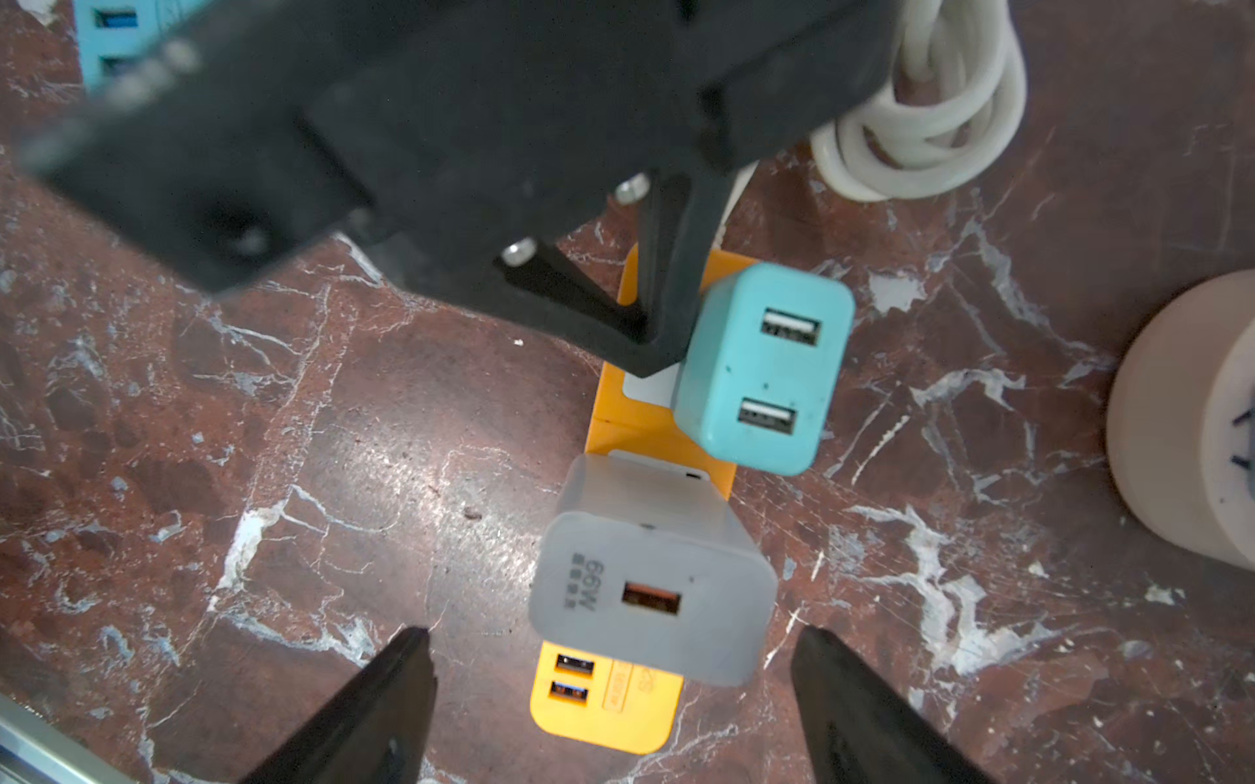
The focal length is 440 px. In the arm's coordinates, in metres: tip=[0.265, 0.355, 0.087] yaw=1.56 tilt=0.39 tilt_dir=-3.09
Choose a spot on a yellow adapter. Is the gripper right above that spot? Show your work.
Yellow adapter: pixel (603, 700)
Spot straight below the gripper: (616, 646)
Gap right in the picture ≈ -0.005 m
Gap up in the picture ≈ -0.049 m
Picture right, in the arm's axes = (cos(yaw), sin(yaw)) = (cos(1.56), sin(1.56)) = (0.011, 1.000)
Picture up, in the arm's axes = (-sin(yaw), cos(yaw)) = (-1.000, 0.011)
Move = gap right × picture right + gap up × picture up = -0.005 × (0.011, 1.000) + (-0.049) × (-1.000, 0.011) = (0.049, -0.006) m
New position = tip + move = (0.265, 0.355) + (0.049, -0.006) = (0.314, 0.349) m
Distance to move = √(0.049² + (-0.006)²) = 0.049 m
Lined up (within 0.02 m)? 0.049 ≥ 0.02, so no
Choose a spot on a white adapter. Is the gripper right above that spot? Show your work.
White adapter: pixel (655, 578)
Spot straight below the gripper: (616, 646)
Gap right in the picture ≈ 0.008 m
Gap up in the picture ≈ 0.015 m
Picture right, in the arm's axes = (cos(yaw), sin(yaw)) = (cos(1.56), sin(1.56)) = (0.011, 1.000)
Picture up, in the arm's axes = (-sin(yaw), cos(yaw)) = (-1.000, 0.011)
Move = gap right × picture right + gap up × picture up = 0.008 × (0.011, 1.000) + 0.015 × (-1.000, 0.011) = (-0.015, 0.008) m
New position = tip + move = (0.265, 0.355) + (-0.015, 0.008) = (0.250, 0.363) m
Distance to move = √((-0.015)² + 0.008²) = 0.017 m
Lined up (within 0.02 m)? 0.017 < 0.02, so yes
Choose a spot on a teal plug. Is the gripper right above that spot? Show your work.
Teal plug: pixel (773, 328)
Spot straight below the gripper: (616, 646)
Gap right in the picture ≈ 0.032 m
Gap up in the picture ≈ 0.063 m
Picture right, in the arm's axes = (cos(yaw), sin(yaw)) = (cos(1.56), sin(1.56)) = (0.011, 1.000)
Picture up, in the arm's axes = (-sin(yaw), cos(yaw)) = (-1.000, 0.011)
Move = gap right × picture right + gap up × picture up = 0.032 × (0.011, 1.000) + 0.063 × (-1.000, 0.011) = (-0.063, 0.033) m
New position = tip + move = (0.265, 0.355) + (-0.063, 0.033) = (0.202, 0.388) m
Distance to move = √((-0.063)² + 0.033²) = 0.071 m
Lined up (within 0.02 m)? 0.071 ≥ 0.02, so no
